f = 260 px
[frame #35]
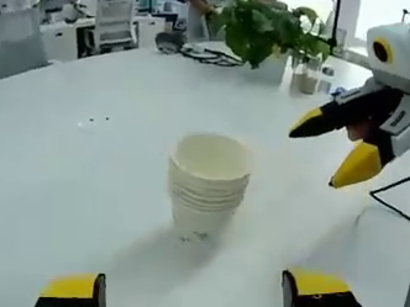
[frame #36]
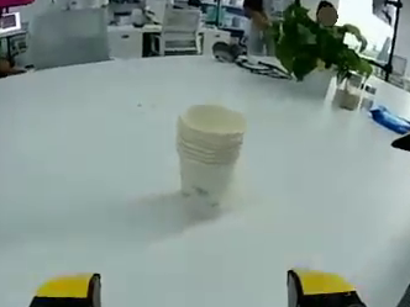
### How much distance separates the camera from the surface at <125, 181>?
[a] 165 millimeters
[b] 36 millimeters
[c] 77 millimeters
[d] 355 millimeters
d

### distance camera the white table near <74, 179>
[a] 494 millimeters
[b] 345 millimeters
b

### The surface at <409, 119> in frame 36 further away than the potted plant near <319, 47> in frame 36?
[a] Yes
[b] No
a

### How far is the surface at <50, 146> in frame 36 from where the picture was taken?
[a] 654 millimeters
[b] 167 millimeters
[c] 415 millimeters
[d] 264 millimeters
c

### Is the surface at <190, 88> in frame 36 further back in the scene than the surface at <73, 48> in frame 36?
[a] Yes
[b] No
b

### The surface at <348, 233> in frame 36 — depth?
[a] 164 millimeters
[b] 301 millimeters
b

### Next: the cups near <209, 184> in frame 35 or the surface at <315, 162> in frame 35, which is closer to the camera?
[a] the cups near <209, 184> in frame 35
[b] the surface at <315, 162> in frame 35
a

